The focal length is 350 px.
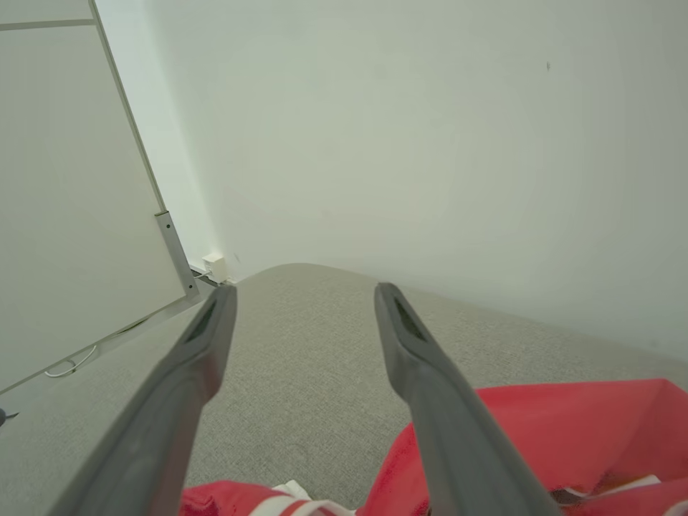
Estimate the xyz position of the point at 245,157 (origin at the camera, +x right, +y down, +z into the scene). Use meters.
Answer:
(-0.246, -0.250, 0.856)

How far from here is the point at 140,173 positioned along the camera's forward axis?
0.96 metres

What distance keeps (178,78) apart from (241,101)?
29.0 centimetres

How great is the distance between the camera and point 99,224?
90.3 centimetres

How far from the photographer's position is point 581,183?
1.422 feet

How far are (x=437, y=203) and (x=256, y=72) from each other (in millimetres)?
474

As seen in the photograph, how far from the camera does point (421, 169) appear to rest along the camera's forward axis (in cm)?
56.2

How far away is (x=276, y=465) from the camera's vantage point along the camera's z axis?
0.812 ft

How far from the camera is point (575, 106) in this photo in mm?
408

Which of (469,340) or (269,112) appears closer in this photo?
(469,340)

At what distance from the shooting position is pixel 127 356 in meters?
0.41

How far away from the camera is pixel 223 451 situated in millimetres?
264

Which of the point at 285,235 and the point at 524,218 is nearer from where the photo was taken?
the point at 524,218

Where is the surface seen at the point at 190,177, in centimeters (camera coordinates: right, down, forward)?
(-48.6, -25.6, 107.6)

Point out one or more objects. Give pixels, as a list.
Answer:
- garment (575,438)

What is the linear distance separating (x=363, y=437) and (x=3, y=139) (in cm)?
100.0

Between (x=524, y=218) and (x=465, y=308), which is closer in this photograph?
(x=465, y=308)

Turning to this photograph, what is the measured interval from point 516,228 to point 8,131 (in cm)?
106.1
